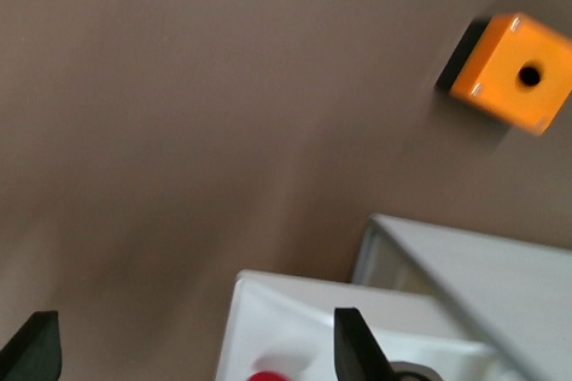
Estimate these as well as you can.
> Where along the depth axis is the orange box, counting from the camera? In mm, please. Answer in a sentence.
In camera coordinates, the orange box has a depth of 385 mm.
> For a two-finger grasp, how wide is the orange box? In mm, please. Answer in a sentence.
Edge to edge, the orange box spans 99 mm.
